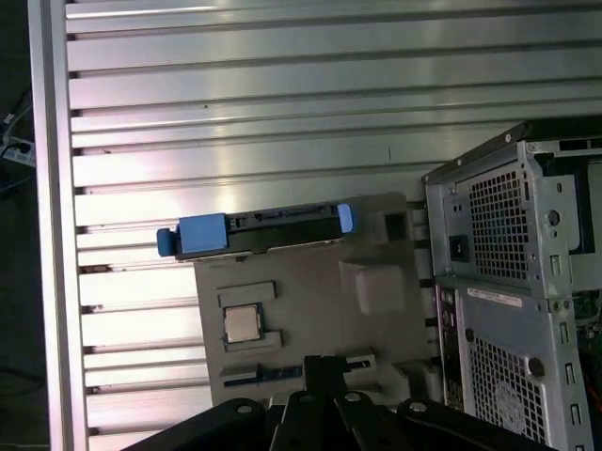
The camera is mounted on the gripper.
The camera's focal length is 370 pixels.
The processor chip at <241, 325> is less than 200 mm from camera, true? Yes or no? -> no
Estimate the camera's range to the spot at pixel <17, 38>. In millimetres, please. Leave out the unit. -> 1233
Find the distance between the spot at pixel <316, 85> and the camera. In millimetres, please. Leave out the unit. -> 385
I need to know which of the disk at <253, 230> and the spot at pixel <277, 327> is farther from the camera. -> spot at pixel <277, 327>
